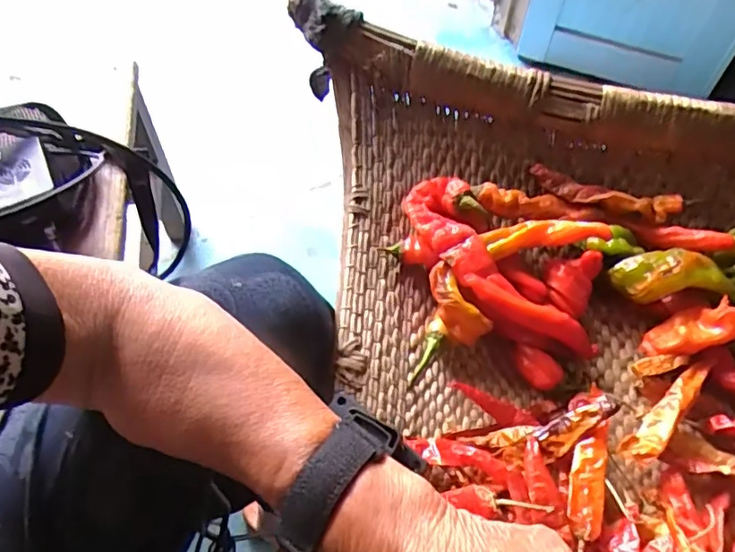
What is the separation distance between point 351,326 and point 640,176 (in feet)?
0.874

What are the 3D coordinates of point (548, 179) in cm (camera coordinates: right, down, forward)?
(14.5, -7.7, 45.8)

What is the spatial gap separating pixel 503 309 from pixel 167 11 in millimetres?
457

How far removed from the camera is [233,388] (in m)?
0.285

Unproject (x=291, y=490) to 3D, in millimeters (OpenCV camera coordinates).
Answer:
(-35, 99, 266)

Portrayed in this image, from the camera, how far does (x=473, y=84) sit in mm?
450

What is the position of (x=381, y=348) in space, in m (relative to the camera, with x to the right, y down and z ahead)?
(0.010, 0.051, 0.409)

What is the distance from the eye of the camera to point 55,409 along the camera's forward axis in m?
0.347

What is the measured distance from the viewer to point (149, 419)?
0.967 ft

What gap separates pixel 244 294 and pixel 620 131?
0.314 m

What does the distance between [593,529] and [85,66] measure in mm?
730

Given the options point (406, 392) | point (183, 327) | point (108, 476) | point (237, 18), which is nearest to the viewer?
point (183, 327)

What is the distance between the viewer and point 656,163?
17.85 inches

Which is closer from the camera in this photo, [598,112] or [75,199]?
[598,112]

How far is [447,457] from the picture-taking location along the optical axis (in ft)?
1.226

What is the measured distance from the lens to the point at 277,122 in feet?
2.776

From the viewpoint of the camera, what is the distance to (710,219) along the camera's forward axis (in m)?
0.467

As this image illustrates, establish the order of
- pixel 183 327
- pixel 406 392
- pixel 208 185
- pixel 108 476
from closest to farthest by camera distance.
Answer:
pixel 183 327 < pixel 108 476 < pixel 406 392 < pixel 208 185

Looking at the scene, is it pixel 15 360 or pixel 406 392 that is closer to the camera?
pixel 15 360

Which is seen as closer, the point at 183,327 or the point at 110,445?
the point at 183,327

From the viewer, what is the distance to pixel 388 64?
44.7cm

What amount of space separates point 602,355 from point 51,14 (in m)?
0.603

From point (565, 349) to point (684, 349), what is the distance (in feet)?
0.272
